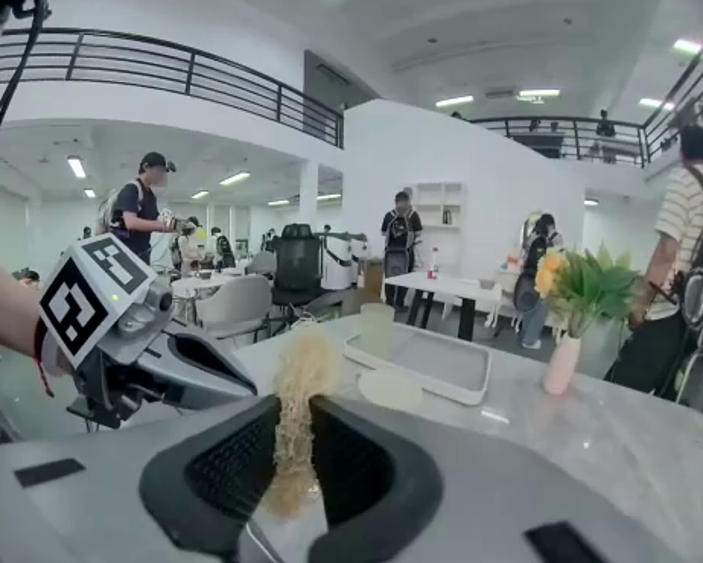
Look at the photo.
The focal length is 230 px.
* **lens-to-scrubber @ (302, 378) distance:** 0.11 metres
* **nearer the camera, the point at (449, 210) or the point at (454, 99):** the point at (449, 210)
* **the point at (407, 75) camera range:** 4.83 metres
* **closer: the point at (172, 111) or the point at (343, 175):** the point at (172, 111)
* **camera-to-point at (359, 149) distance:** 3.93 metres
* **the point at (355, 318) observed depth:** 0.79 metres
